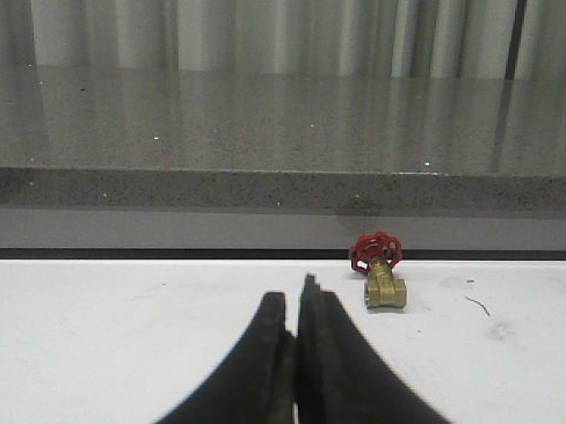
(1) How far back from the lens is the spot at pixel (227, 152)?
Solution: 61.2 centimeters
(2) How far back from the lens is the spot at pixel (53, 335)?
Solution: 45.5 centimeters
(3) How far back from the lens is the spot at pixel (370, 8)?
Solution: 113.1 centimeters
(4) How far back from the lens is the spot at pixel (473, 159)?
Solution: 60.2 centimeters
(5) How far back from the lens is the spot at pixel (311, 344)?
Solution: 9.8 centimeters
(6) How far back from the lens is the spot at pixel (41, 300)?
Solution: 50.2 centimeters
